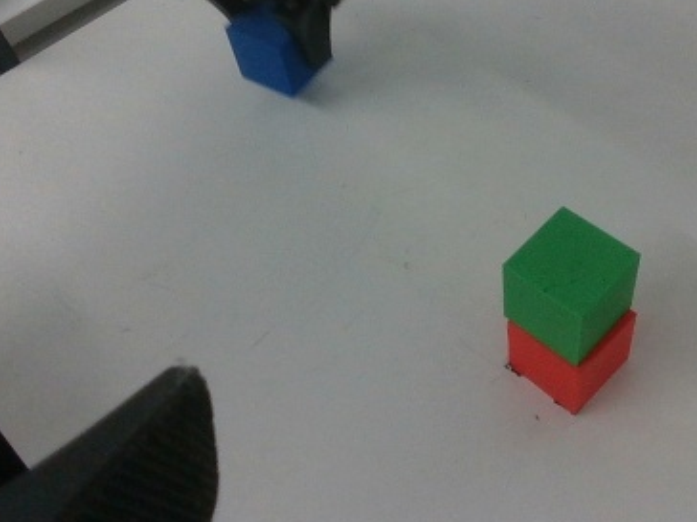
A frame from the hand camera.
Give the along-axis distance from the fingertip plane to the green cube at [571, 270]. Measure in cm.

around 28.2 cm

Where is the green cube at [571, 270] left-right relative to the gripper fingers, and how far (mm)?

right 61 mm

